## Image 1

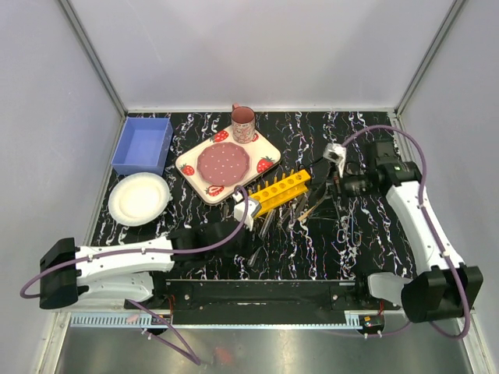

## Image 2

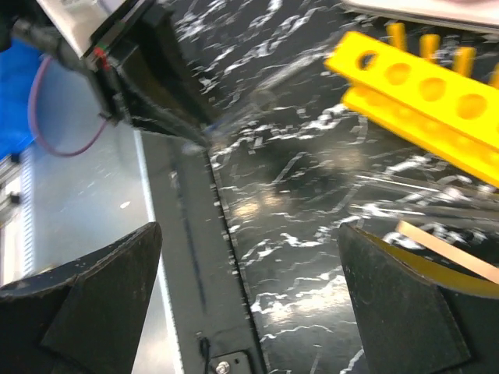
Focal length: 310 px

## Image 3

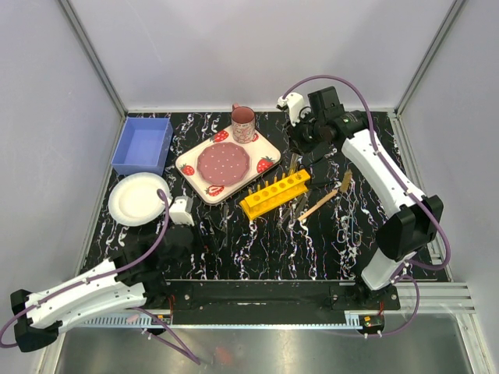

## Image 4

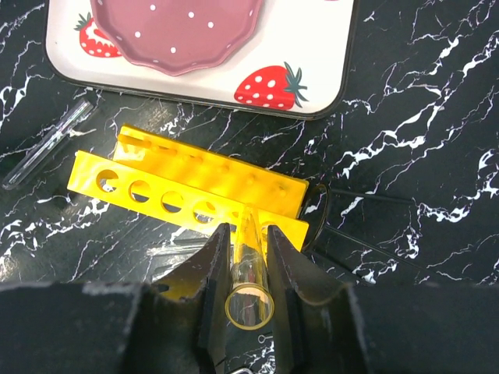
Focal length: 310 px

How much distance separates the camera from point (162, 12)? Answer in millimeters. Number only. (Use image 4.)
346

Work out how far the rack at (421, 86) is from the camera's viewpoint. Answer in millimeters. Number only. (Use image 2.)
254

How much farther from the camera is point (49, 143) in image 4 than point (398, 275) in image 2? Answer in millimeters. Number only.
282

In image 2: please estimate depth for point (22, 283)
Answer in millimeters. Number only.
79

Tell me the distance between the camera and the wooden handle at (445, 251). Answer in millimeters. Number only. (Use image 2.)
293

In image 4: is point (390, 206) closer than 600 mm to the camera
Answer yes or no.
yes

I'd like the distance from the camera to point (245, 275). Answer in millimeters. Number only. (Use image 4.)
123

